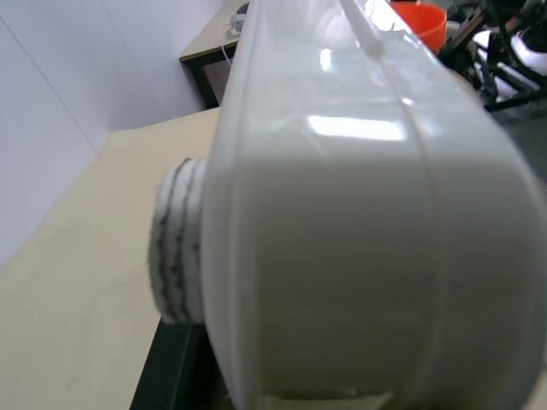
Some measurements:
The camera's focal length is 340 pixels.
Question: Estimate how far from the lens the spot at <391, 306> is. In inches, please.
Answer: 2.5in.

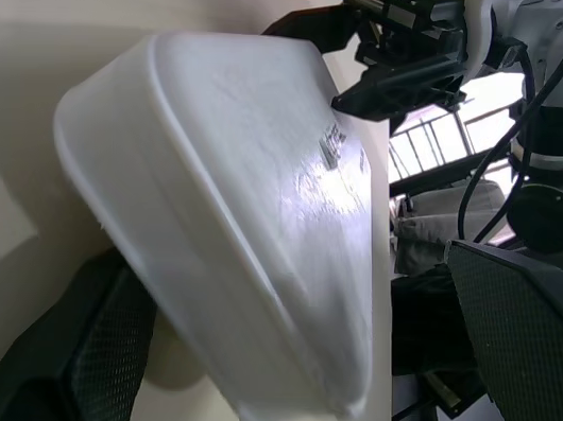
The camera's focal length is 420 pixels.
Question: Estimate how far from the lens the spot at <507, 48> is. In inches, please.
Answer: 9.1in.

